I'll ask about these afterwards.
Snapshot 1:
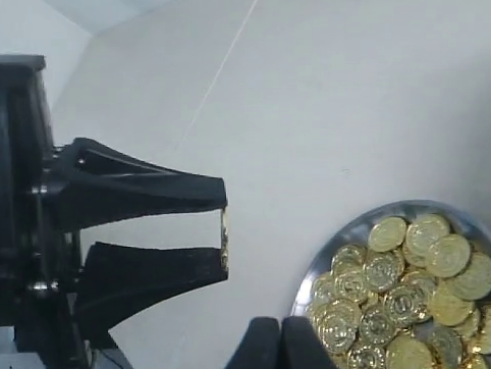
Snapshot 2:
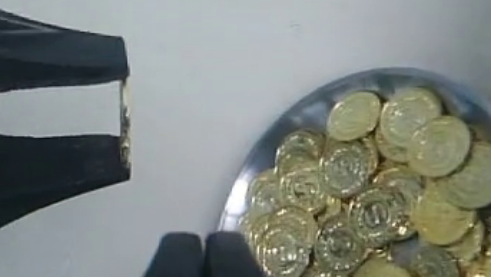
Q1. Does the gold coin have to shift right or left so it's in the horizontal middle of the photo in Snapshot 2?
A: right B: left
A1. B: left

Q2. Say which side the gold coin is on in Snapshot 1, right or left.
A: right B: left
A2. A: right

